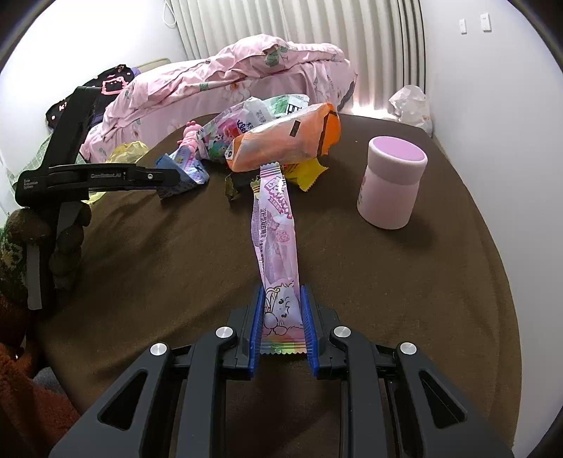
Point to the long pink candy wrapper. (274, 229)
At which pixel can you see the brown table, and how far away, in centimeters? (176, 254), 17.0cm
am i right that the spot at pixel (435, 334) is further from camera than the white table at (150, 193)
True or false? not found
